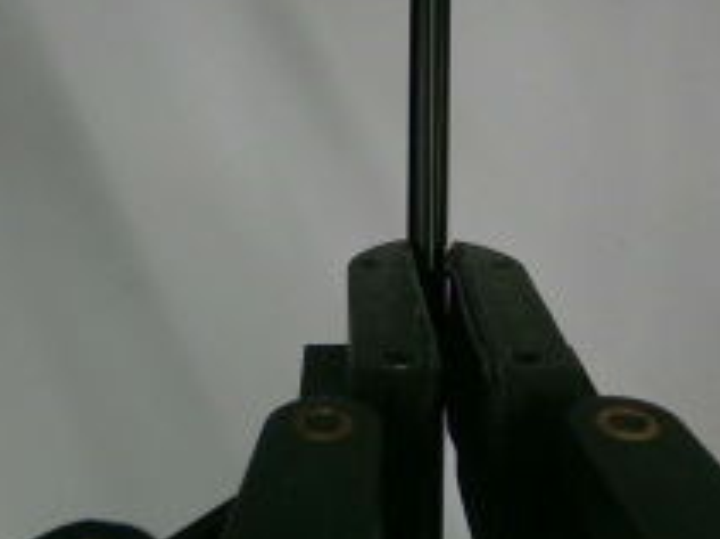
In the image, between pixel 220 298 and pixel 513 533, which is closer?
pixel 513 533

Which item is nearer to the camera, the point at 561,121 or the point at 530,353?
the point at 530,353

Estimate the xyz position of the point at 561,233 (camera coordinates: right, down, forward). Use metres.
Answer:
(0.054, -0.010, 0.198)

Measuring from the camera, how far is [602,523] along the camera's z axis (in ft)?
0.199

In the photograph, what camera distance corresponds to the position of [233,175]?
20.8 centimetres

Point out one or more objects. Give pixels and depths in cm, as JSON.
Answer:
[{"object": "thin black stick", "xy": [428, 56], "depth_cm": 8.7}]

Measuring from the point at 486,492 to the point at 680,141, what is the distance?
0.157 metres

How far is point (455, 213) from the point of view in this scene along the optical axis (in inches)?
7.93

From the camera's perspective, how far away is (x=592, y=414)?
0.229 ft

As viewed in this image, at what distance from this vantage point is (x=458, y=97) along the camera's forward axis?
0.208 m

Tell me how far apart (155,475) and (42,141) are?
10.1 centimetres

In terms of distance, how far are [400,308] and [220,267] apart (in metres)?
0.128

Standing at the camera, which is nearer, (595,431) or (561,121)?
(595,431)

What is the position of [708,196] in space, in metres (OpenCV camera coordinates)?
(0.093, -0.020, 0.197)

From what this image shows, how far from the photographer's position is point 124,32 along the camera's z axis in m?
0.219

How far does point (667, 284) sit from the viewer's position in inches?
7.62

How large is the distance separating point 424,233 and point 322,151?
0.123 m

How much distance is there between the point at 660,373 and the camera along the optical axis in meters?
0.189
